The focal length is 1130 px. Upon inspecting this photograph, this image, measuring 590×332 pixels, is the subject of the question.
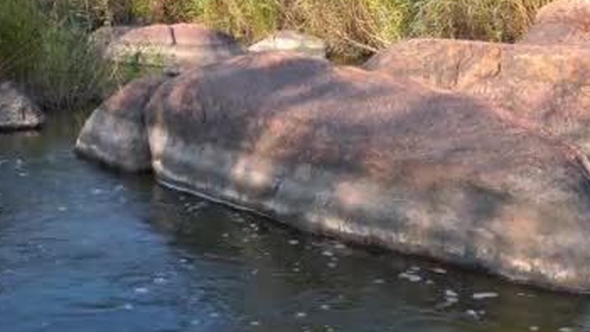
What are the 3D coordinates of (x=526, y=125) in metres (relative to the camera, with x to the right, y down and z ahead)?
(1.19, -0.21, 5.76)

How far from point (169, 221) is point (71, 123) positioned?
2716 millimetres

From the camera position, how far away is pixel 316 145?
593 centimetres

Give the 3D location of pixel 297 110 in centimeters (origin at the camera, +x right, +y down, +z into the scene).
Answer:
(1, -30, 620)

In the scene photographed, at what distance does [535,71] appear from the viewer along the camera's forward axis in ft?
23.6

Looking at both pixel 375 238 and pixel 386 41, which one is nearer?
pixel 375 238

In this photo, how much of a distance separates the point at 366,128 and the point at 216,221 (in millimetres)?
967

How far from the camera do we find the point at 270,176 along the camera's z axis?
6.13m

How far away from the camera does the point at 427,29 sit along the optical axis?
35.8 feet

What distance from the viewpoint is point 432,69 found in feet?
24.6

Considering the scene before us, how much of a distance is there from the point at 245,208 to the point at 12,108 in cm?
275

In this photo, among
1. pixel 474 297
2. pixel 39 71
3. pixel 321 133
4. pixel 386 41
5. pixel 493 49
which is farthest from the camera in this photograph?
pixel 386 41

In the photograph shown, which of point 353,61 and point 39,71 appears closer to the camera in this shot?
point 39,71

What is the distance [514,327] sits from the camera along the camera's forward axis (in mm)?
4631

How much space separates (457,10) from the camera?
11.0 m

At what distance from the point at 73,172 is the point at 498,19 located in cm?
516

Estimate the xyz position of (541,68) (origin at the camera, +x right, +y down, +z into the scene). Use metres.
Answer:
(1.58, -0.63, 7.18)

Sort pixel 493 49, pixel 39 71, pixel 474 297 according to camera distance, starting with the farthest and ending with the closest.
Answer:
pixel 39 71 > pixel 493 49 > pixel 474 297

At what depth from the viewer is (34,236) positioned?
5.86 m

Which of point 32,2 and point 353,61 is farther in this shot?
point 353,61

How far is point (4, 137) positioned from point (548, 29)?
427 centimetres

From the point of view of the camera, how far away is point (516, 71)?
23.8ft

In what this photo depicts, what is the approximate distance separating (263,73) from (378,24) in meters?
4.84
